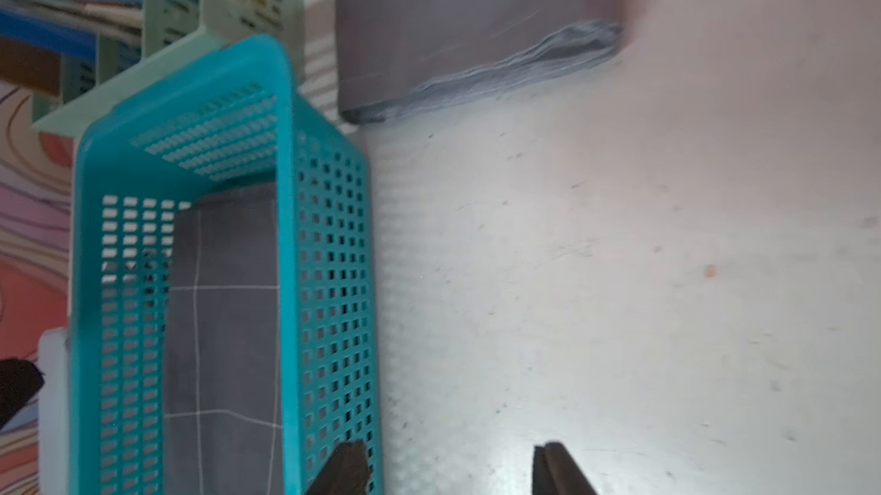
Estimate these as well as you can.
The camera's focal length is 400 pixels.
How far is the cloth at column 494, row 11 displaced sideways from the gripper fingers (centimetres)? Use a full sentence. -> The lateral offset of the cloth at column 494, row 11 from the gripper fingertips is 2.0 cm to the right.
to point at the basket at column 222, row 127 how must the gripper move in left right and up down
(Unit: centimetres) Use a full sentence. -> Depth aside, aligning with the basket at column 222, row 127 needs a move of 18.6 cm to the left and 2.4 cm up.
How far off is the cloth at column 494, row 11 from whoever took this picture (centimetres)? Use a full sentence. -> The range from the camera to the cloth at column 494, row 11 is 25.6 cm.
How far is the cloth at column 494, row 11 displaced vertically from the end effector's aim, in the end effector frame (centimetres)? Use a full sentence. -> In the wrist camera image, the vertical offset of the cloth at column 494, row 11 from the gripper's pointing line is 9.7 cm up.
